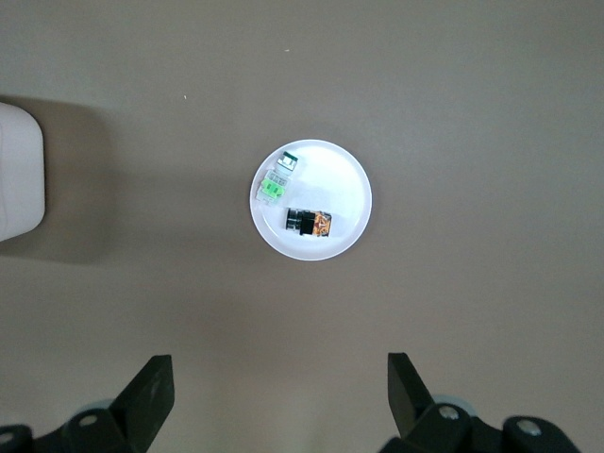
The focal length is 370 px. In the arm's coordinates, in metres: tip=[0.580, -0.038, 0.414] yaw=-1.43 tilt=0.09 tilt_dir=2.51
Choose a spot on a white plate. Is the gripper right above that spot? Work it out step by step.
White plate: at (330, 183)
Going straight down, the gripper lands at: (310, 220)
Gap right in the picture: about 0.031 m
Gap up in the picture: about 0.054 m
Picture right, in the arm's axes = (cos(yaw), sin(yaw)) = (cos(-1.43), sin(-1.43)) = (0.140, -0.990)
Picture up, in the arm's axes = (-sin(yaw), cos(yaw)) = (0.990, 0.140)
Move = gap right * picture right + gap up * picture up = 0.031 * (0.140, -0.990) + 0.054 * (0.990, 0.140) = (0.058, -0.023) m
New position = tip + move = (0.580, -0.038) + (0.058, -0.023) = (0.638, -0.061) m
Length of the move = sqrt(0.058^2 + (-0.023)^2) = 0.062 m
Lined up (within 0.02 m)? 0.062 >= 0.02, so no
